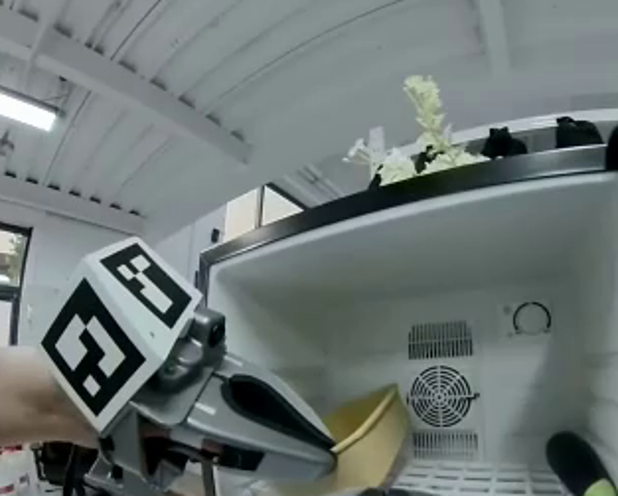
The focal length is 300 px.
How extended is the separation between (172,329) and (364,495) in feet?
0.409

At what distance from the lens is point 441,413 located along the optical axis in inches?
12.08

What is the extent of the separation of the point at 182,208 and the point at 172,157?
0.801 metres

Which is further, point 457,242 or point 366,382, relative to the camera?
point 366,382

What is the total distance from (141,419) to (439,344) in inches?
13.23

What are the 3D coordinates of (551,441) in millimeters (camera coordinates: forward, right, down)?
(202, 259, 197)

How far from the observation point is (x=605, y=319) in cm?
15.9

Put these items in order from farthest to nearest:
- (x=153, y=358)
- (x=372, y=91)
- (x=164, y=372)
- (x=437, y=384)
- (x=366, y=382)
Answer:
(x=372, y=91)
(x=366, y=382)
(x=437, y=384)
(x=164, y=372)
(x=153, y=358)

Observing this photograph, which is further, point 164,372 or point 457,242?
point 457,242

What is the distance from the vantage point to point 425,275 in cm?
31.3

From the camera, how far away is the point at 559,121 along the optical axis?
718 millimetres

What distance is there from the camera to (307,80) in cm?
195.6

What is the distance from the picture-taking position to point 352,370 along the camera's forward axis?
1.335ft

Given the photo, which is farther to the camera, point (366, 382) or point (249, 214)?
point (249, 214)

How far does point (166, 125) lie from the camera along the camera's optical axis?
2.069 meters

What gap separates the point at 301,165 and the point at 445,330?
2.112 m

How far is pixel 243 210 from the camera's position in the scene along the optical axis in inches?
198.02

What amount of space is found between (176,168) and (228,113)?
778 mm

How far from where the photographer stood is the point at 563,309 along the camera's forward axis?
262mm

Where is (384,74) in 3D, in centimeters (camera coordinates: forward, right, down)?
(181.8, 41.1, -110.9)

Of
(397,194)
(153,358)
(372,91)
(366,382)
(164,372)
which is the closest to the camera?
(153,358)

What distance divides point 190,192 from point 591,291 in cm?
322.1

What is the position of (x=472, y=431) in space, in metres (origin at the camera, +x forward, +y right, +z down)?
(0.275, 0.196, 0.218)
